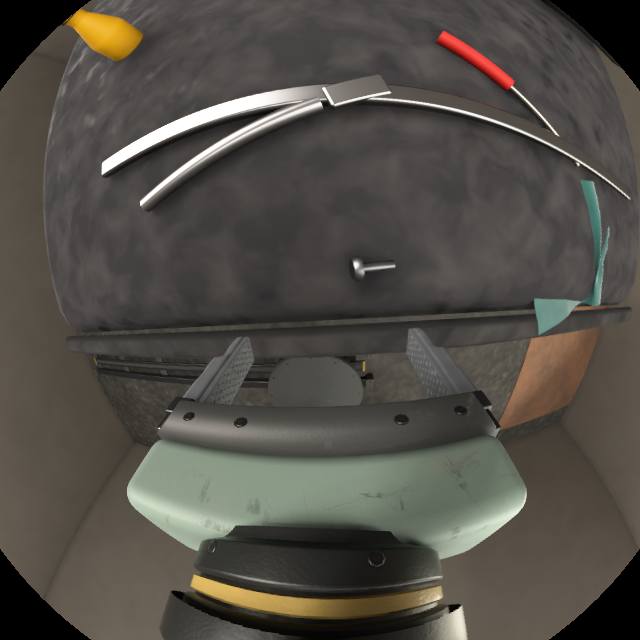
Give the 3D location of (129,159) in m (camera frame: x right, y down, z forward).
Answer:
(-0.177, -0.149, 0.133)

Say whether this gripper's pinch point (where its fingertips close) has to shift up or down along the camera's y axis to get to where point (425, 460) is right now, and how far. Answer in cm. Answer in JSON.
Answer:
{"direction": "down", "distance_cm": 1.8}

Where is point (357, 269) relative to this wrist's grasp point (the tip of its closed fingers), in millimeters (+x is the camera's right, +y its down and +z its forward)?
(21, -54, 1)

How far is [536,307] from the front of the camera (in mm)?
187

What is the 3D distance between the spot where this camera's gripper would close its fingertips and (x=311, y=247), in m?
0.075

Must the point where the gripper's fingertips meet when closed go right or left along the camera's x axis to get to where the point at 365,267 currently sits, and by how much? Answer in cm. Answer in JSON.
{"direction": "right", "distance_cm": 2.8}

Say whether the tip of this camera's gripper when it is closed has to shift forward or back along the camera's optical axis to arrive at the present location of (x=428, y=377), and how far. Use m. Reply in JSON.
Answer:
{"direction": "back", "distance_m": 0.047}

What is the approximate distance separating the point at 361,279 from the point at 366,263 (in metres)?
0.013

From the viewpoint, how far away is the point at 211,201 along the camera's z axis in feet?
0.533

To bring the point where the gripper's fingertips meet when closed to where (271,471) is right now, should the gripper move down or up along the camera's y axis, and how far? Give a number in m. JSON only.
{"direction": "down", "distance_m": 0.020}

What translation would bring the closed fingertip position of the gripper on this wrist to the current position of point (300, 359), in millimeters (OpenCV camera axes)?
(-83, 138, 761)

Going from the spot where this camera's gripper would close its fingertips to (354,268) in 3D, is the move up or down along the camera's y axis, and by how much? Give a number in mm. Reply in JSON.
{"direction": "up", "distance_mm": 55}

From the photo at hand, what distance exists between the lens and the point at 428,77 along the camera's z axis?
0.357ft

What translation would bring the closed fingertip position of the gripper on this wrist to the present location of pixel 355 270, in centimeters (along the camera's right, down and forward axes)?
(1.9, -5.3, 0.2)

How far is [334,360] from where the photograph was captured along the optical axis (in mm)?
918

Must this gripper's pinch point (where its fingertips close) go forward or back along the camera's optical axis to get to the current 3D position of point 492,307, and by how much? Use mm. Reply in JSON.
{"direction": "forward", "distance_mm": 43}

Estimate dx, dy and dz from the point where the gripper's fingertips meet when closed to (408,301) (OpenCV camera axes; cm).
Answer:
(7.1, -3.4, 3.2)

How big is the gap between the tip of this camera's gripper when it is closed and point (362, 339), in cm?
5.2

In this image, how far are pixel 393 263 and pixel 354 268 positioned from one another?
3.3 centimetres
